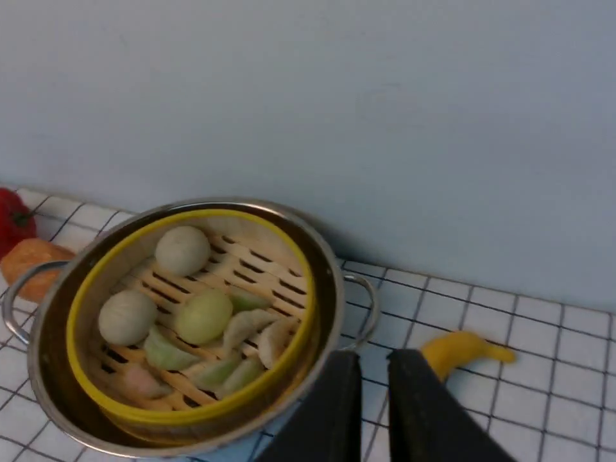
What's nearer the camera in this picture, the point at (496, 68) or the point at (95, 252)?
A: the point at (95, 252)
B: the point at (496, 68)
B
Which one is closer up, the point at (484, 88) or the point at (244, 122)?
A: the point at (484, 88)
B: the point at (244, 122)
A
Measure the point at (484, 88) to the point at (95, 252), straight line.
A: 55.9 cm
B: 39.5 cm
B
